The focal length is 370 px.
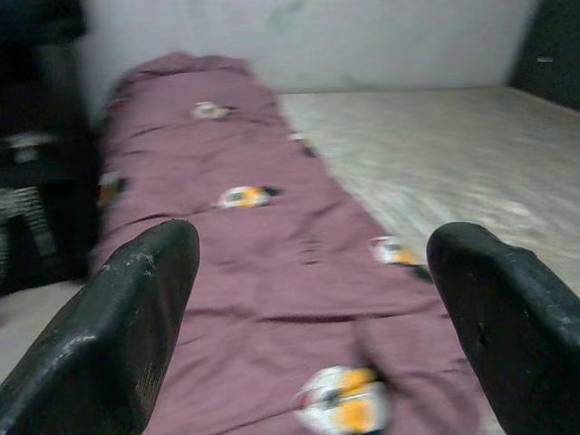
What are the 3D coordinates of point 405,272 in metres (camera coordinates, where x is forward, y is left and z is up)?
(0.577, -0.179, -0.087)

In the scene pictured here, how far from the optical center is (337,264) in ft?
1.907

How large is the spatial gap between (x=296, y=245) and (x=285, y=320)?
6.43 inches

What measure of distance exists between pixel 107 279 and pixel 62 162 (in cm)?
105.6

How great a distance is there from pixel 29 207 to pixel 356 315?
84.4cm

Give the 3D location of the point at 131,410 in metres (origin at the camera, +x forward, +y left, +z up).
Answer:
(0.065, 0.028, -0.034)

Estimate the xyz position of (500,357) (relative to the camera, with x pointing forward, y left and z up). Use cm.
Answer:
(7.0, -4.0, -2.7)

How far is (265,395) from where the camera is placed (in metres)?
0.393

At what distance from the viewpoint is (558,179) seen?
36.61 inches

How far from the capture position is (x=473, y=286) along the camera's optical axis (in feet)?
0.260

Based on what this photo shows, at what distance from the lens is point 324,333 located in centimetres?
45.3

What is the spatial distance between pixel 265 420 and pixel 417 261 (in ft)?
1.205

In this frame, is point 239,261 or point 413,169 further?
point 413,169

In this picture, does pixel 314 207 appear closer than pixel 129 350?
No

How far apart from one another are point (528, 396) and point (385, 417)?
33.6 centimetres

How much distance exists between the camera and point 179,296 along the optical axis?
8.9 cm

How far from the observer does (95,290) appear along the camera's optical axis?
0.063 metres

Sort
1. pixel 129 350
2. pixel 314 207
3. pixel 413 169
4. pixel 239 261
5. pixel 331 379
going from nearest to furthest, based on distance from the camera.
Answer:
pixel 129 350 → pixel 331 379 → pixel 239 261 → pixel 314 207 → pixel 413 169

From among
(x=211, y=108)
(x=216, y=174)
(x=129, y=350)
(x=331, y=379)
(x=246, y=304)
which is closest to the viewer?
(x=129, y=350)

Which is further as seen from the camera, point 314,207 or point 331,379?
point 314,207

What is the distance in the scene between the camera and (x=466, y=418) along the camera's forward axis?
1.167 feet

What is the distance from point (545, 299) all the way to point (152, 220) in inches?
26.09

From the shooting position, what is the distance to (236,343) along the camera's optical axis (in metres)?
0.448
